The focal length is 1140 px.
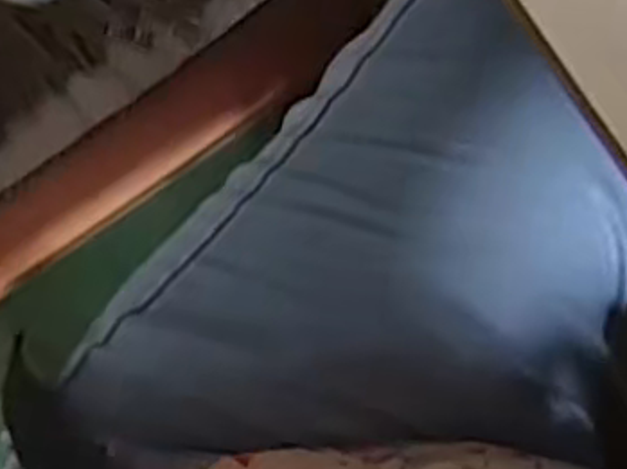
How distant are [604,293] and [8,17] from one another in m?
0.543

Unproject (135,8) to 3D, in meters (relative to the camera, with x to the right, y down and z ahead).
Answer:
(-0.121, -0.155, 0.789)

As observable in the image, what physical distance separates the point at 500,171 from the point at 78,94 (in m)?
0.471

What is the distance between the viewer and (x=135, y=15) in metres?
0.791

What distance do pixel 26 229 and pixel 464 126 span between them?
0.433 m

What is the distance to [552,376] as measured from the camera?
0.427 m

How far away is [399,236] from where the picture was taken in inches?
15.00

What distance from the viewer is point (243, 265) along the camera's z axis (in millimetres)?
406

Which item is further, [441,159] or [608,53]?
[441,159]

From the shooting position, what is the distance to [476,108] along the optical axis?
0.382 metres

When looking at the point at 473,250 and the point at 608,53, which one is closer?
the point at 608,53

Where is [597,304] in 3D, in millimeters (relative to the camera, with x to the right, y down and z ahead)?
(109, 27, 430)

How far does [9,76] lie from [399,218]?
1.742 ft

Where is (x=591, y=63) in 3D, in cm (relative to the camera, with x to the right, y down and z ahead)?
(8.0, -4.9, 32.3)

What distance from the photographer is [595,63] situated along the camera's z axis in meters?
0.323

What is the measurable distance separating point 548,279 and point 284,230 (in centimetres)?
9.6

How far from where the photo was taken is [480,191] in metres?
0.382

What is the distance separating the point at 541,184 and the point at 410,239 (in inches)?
2.01

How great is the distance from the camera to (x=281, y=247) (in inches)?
15.70

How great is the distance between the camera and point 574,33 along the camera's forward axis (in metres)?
0.323
